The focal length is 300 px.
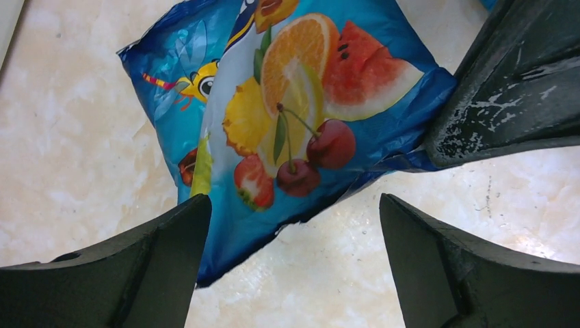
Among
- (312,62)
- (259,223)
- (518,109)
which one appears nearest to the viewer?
(518,109)

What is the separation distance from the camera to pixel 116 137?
0.745ft

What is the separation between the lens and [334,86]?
0.111 m

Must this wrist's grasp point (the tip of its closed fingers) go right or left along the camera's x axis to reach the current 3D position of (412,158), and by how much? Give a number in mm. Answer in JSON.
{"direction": "right", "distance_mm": 43}

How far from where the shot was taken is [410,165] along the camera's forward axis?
11.1 cm

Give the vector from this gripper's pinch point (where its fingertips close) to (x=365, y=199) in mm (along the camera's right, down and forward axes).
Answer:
(54, 7, 75)

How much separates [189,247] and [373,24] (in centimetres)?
11.1

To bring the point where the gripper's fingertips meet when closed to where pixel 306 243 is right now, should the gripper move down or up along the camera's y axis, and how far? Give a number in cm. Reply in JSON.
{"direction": "down", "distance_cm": 4.3}

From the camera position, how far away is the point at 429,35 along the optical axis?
207 mm

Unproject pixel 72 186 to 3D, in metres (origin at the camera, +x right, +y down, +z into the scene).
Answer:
(-0.178, 0.018, 0.234)

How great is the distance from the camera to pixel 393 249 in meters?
0.128

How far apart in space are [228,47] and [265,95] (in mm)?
44

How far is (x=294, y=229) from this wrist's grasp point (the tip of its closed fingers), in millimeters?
87

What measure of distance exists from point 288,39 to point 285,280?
0.600 ft

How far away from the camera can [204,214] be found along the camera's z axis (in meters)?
0.139

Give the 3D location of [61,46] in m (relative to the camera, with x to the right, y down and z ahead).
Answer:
(-0.175, -0.088, 0.220)

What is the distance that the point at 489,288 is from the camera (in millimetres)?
66

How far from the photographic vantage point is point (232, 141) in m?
0.150

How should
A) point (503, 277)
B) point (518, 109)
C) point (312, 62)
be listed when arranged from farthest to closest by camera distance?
point (312, 62), point (518, 109), point (503, 277)

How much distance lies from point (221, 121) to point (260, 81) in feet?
0.111

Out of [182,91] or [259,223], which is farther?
[182,91]

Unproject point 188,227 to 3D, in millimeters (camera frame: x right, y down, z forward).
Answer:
(-42, 25, 116)

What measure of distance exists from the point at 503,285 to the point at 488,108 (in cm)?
5.0

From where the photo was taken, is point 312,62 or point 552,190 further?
point 552,190

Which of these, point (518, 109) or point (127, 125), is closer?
point (518, 109)

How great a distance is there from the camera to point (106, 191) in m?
0.233

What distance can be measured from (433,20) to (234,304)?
26.4cm
